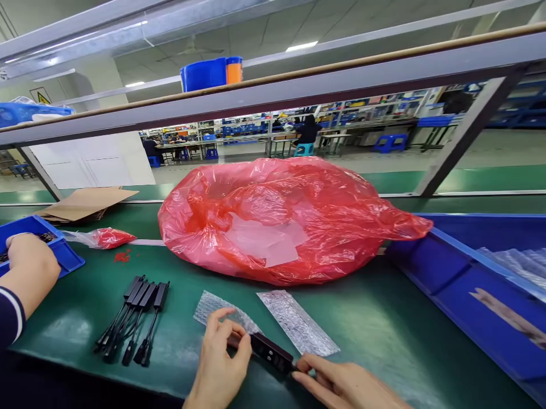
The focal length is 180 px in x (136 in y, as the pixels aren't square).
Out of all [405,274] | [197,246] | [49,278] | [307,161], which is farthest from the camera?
[307,161]

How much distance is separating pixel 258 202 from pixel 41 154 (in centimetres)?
307.5

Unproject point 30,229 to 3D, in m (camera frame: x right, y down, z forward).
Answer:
(-0.928, 0.143, 0.387)

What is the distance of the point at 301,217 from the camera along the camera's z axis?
1.869ft

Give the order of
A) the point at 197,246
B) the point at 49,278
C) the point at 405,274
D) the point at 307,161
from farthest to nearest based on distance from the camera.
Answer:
the point at 307,161, the point at 405,274, the point at 197,246, the point at 49,278

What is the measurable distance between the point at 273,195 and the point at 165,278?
1.399 ft

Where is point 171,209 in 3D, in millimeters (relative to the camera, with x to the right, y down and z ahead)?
(-343, 24, 573)

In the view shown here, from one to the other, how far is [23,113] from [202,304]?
3.187 feet

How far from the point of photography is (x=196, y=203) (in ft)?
1.366

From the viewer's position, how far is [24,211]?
66.0 centimetres

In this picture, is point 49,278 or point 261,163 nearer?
point 49,278

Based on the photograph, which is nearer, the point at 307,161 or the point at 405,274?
the point at 405,274

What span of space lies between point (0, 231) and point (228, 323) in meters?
0.934

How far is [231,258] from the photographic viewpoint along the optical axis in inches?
18.04

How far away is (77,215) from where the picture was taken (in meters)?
0.571

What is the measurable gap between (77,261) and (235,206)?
592mm

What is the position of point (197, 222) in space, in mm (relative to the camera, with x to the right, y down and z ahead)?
(-193, 67, 463)

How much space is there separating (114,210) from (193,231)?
100.0cm

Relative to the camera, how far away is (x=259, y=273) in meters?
0.461

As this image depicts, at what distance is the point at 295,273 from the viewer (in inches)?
19.33

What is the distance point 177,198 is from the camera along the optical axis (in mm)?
588

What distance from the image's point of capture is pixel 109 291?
0.389 m

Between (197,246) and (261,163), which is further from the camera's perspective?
(261,163)
